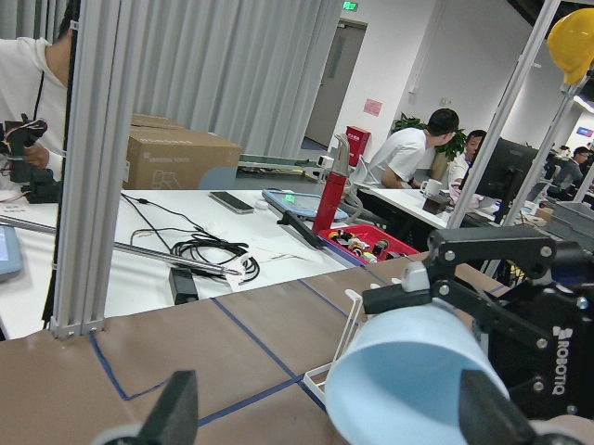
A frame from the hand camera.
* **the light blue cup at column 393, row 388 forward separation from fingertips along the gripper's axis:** 6.2 cm
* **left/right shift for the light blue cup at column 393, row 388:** right: 3.7 cm
